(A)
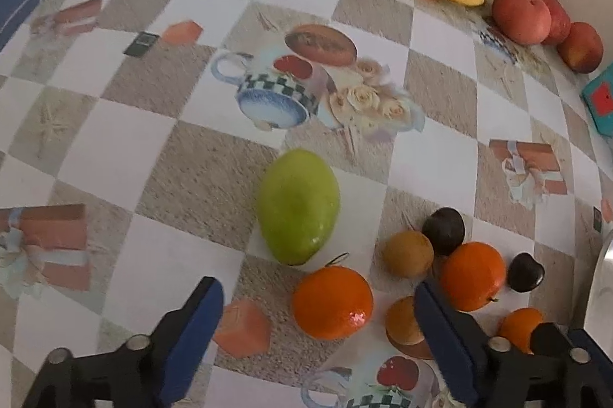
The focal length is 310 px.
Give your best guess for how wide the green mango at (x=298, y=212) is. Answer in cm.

3.9 centimeters

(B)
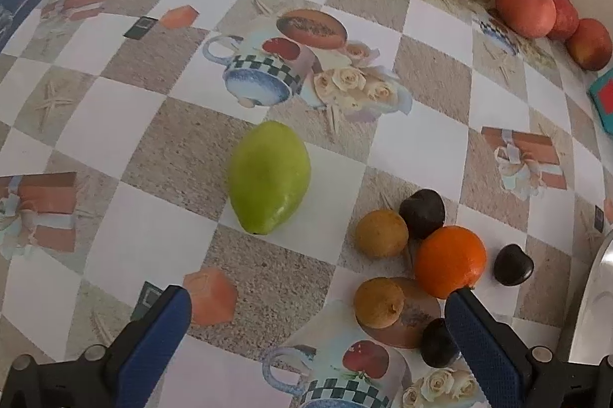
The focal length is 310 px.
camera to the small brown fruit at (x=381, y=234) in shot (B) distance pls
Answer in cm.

Close to 14.6 centimeters.

